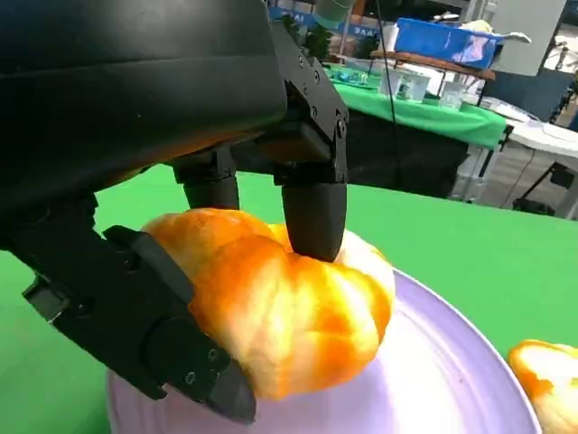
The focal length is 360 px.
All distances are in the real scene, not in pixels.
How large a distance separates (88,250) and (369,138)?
2.543ft

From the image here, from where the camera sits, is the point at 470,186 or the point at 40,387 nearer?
the point at 40,387

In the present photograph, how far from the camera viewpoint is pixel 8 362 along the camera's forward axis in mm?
166

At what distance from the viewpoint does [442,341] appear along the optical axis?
220 mm

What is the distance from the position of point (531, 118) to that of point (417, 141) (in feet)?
2.793

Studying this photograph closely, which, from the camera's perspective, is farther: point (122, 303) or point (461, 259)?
point (461, 259)

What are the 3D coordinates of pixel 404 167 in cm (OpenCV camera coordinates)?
(25.3, -11.7, 81.9)

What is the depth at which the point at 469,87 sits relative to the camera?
2.741 feet

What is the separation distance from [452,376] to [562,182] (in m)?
2.706

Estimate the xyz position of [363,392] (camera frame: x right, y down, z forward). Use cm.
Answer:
(3.6, 9.0, 18.2)

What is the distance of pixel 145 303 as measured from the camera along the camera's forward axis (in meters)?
0.084

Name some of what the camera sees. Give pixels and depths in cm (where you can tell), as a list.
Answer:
- plate [433,390]: 19.0 cm
- bread [289,316]

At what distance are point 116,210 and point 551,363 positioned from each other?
32.9cm

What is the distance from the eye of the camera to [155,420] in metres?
0.150

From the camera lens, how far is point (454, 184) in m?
0.835

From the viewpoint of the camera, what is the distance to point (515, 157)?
2.932 meters

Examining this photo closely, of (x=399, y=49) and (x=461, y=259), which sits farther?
(x=399, y=49)

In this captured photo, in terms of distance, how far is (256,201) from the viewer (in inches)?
14.86
